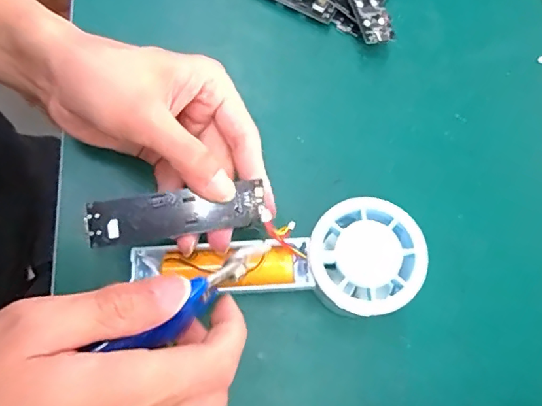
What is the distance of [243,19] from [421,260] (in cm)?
21.1

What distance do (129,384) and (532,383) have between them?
24.0 cm

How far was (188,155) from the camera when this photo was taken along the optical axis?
0.813ft

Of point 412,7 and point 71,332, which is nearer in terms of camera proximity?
point 71,332

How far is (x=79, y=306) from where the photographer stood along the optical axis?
0.188 m

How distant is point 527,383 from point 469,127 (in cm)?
16.2

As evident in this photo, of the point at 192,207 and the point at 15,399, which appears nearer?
the point at 15,399

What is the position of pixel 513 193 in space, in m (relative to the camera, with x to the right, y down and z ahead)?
(0.160, -0.007, 0.337)

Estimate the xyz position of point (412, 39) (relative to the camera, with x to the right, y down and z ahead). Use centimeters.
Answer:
(10.2, -11.8, 35.9)

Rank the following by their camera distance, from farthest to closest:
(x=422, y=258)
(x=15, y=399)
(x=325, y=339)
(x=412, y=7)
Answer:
(x=412, y=7) > (x=325, y=339) > (x=422, y=258) > (x=15, y=399)

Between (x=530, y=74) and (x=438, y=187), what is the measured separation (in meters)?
0.113

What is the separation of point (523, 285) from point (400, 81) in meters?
0.154

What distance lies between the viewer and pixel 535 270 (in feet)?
1.073

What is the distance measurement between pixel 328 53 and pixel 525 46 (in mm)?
144

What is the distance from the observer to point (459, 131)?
1.130 ft

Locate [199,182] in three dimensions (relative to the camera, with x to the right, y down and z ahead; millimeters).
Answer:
(-35, -10, 253)

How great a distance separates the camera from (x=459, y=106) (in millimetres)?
348

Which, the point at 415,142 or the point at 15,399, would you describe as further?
the point at 415,142

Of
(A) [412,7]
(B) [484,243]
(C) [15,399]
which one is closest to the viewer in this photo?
(C) [15,399]

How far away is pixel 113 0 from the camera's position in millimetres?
361

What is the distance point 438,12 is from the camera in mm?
369

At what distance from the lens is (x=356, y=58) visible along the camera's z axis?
1.162 feet

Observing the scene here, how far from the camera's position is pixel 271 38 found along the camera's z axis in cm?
35.5
